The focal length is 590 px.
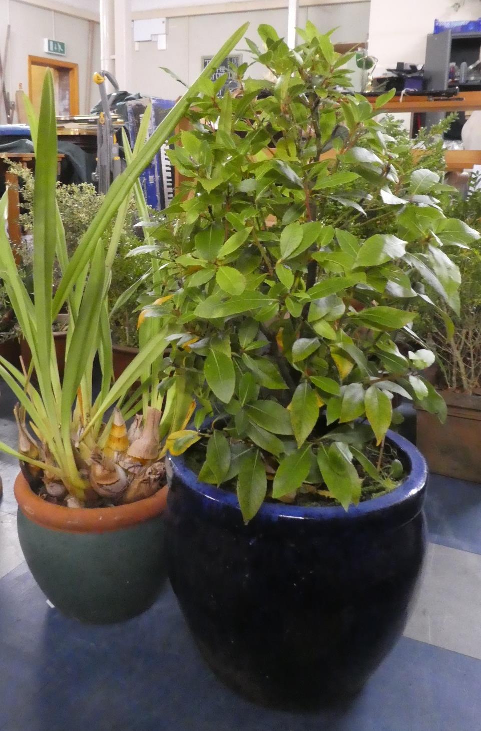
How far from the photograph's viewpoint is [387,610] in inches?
32.8

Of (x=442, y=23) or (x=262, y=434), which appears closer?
(x=262, y=434)

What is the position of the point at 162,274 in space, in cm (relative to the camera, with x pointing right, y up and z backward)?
(-12, 14, -94)

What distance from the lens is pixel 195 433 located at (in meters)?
0.91

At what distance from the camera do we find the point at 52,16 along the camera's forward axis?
8414 millimetres

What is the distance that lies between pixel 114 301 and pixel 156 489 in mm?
1152

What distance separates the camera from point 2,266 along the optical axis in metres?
1.01

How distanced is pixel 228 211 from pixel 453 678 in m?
0.92

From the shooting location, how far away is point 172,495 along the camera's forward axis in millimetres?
922

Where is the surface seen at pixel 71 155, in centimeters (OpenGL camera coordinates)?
(-114, 141, -396)

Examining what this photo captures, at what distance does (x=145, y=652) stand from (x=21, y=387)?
22.2 inches

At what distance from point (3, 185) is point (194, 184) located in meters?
2.90

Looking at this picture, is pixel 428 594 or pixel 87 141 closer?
pixel 428 594

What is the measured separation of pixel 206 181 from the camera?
718 millimetres

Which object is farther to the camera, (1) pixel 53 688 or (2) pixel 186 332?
(1) pixel 53 688

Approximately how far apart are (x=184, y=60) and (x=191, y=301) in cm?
840

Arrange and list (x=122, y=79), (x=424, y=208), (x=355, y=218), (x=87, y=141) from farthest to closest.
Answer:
1. (x=122, y=79)
2. (x=87, y=141)
3. (x=355, y=218)
4. (x=424, y=208)

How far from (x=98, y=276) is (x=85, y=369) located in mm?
197

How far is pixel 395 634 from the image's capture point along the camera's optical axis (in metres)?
0.88

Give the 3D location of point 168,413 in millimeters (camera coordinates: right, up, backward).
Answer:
(-150, -100, -1227)

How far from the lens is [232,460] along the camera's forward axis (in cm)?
82

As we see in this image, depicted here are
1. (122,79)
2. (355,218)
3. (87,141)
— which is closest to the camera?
(355,218)

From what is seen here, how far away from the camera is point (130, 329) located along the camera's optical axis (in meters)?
2.24
